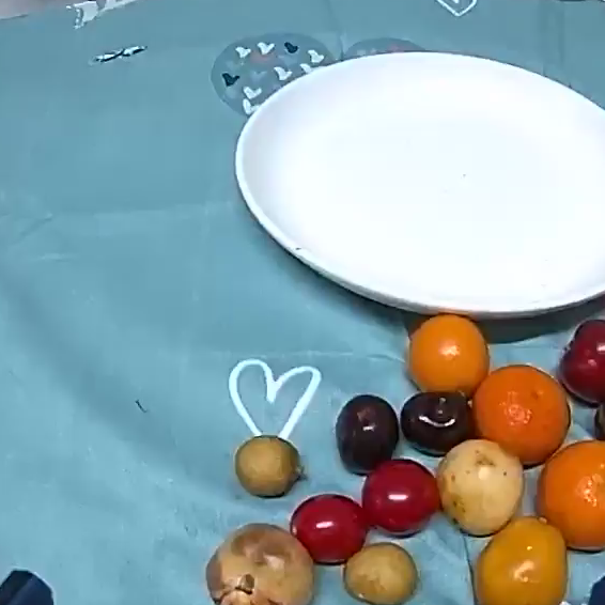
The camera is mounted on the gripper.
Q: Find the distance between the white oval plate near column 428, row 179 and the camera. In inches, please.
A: 15.4 inches
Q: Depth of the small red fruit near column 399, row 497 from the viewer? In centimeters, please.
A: 25.5 centimeters
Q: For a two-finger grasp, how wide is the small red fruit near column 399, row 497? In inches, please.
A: 1.2 inches
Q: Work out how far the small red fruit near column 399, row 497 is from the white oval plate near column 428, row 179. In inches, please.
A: 8.8 inches
